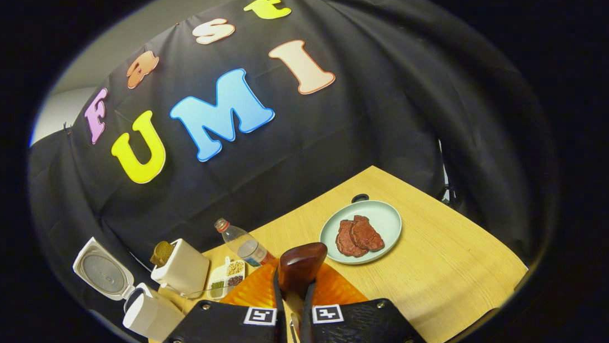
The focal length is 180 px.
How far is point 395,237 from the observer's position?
30.1 centimetres

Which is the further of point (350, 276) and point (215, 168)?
point (215, 168)

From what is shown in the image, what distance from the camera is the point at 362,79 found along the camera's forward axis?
1.976ft

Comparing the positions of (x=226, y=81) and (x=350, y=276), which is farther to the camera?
(x=226, y=81)

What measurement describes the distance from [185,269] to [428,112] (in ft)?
3.43

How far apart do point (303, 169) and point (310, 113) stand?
9.42 inches

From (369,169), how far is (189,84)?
2.662 feet

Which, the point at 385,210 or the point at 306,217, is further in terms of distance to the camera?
the point at 306,217

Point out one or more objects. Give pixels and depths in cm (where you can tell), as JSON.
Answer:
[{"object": "wooden table", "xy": [452, 274]}, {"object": "rice cooker", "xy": [153, 315]}, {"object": "wooden spoon", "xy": [300, 262], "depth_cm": 8.3}]

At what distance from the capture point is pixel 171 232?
2.056 ft

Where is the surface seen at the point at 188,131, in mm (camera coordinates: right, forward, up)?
(-442, 573, 185)

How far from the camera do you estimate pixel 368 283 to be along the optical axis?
0.25 meters

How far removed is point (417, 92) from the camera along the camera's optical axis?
1.734 feet

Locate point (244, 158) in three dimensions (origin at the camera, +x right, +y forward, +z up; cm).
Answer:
(-22.1, 63.3, 5.6)

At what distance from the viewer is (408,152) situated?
0.65 m

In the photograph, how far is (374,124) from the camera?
65.8 cm

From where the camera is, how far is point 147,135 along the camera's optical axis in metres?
0.53

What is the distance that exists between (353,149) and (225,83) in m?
0.58
